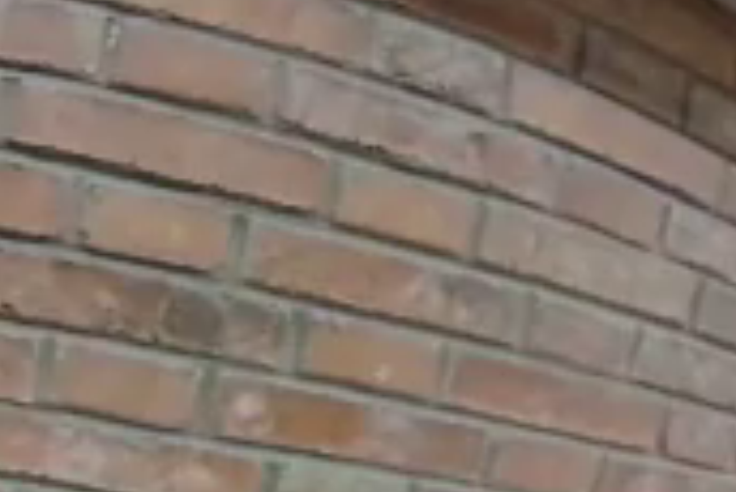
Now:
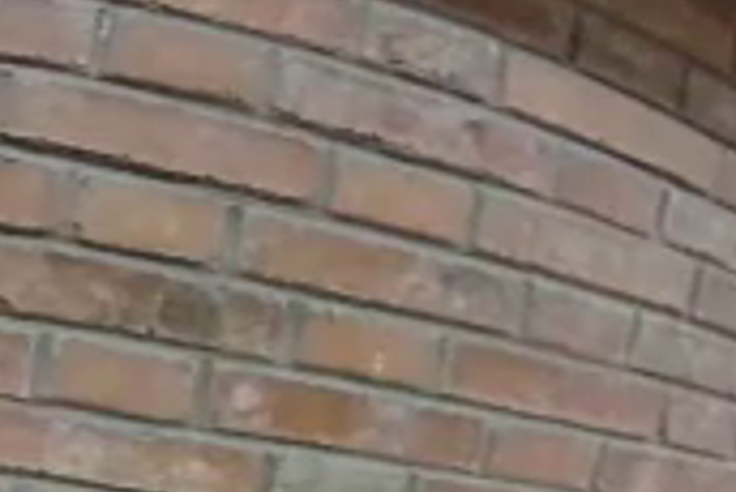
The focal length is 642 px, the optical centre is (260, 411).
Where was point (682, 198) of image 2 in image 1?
[684, 212]
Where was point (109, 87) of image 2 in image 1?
[116, 96]
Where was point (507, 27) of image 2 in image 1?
[512, 41]
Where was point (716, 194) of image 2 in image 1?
[719, 208]
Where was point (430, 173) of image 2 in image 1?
[434, 185]
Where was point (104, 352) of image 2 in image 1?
[108, 359]
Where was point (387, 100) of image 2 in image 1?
[393, 112]
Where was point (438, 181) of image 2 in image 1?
[443, 193]
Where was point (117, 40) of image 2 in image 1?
[125, 49]
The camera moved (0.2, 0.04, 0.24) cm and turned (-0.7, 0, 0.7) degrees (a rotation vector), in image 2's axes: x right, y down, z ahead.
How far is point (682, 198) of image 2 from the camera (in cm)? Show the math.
Same point in image 1: (684, 212)
Lens distortion: too large to triangulate
Estimated depth ≈ 50.8 cm
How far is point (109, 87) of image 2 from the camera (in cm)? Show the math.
Same point in image 1: (116, 96)
Lens distortion: too large to triangulate
Estimated depth ≈ 42.0 cm
